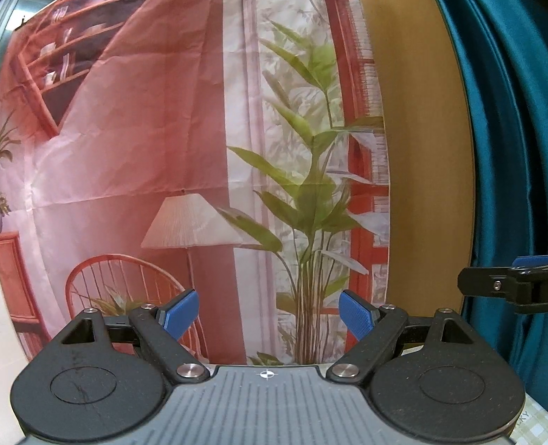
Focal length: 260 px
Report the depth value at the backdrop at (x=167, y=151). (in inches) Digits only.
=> 20.9
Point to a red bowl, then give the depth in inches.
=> Not in this picture.
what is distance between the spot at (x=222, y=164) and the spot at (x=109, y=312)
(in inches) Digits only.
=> 19.8
